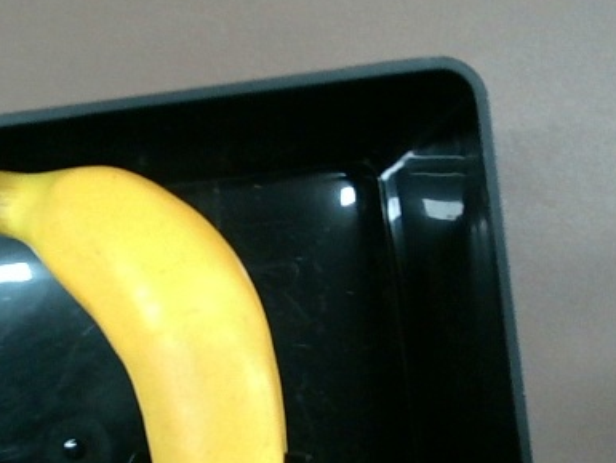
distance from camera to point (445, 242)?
I'd estimate 22.1 cm.

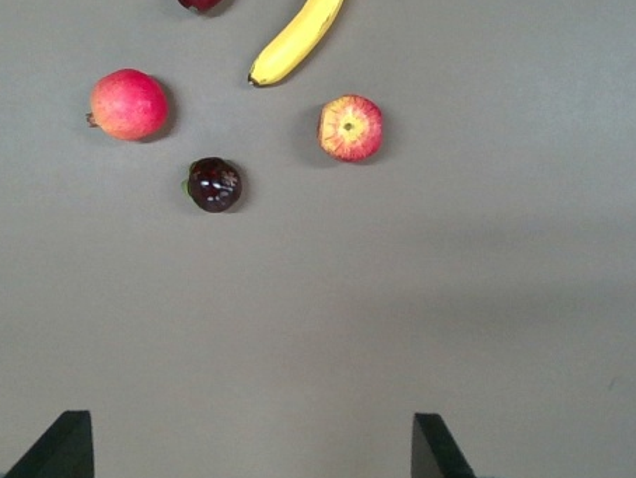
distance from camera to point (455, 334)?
I'd estimate 65.3 cm.

